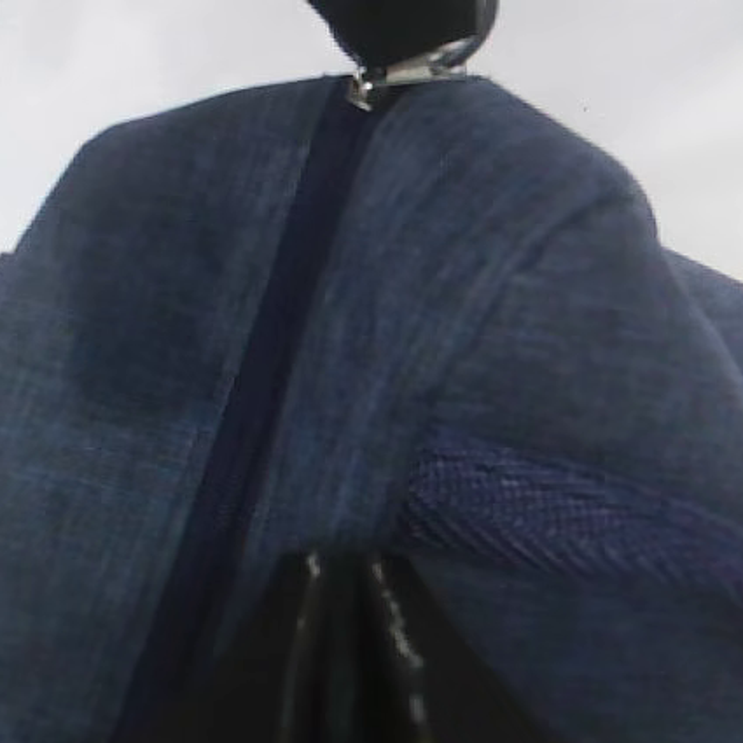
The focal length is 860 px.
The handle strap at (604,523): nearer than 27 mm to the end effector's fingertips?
no
